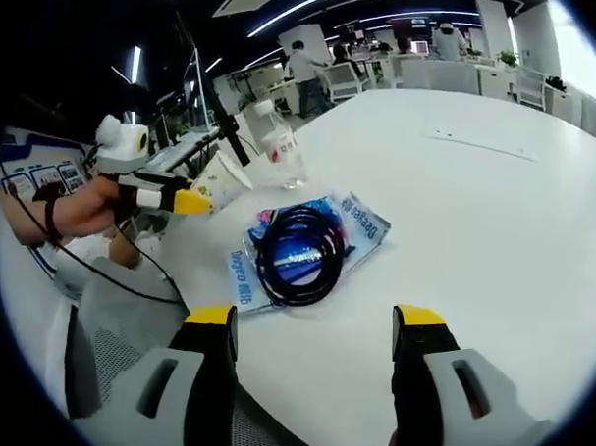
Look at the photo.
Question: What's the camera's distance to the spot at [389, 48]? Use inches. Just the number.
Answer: 132.3

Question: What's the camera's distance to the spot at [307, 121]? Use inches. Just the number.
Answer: 132.5

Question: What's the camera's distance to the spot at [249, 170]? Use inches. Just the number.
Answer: 22.2

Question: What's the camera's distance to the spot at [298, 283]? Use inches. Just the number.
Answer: 9.6

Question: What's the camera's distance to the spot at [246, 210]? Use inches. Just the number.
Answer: 16.2

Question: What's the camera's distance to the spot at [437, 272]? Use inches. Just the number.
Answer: 7.3

